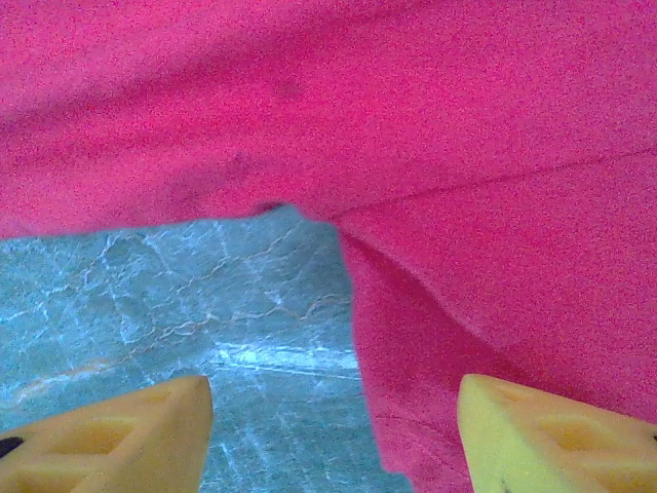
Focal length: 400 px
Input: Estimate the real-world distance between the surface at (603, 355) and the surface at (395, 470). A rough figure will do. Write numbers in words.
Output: seven centimetres
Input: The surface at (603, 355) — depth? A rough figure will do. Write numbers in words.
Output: eleven centimetres
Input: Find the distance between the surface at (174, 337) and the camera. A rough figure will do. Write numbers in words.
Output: fourteen centimetres
